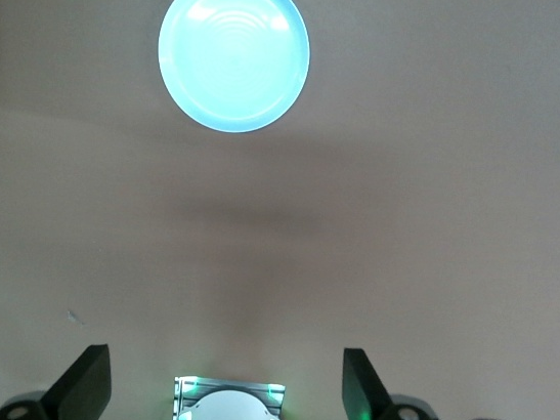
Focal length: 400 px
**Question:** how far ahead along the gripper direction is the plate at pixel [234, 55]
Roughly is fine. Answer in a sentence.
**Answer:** In the gripper's forward direction, the gap from the tips to the plate at pixel [234, 55] measures 14 in.

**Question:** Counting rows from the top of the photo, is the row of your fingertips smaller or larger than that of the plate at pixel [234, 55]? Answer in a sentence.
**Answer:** The row number is larger for the fingertips.

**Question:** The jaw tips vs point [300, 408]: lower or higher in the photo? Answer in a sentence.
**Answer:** The jaw tips are higher in the photo.

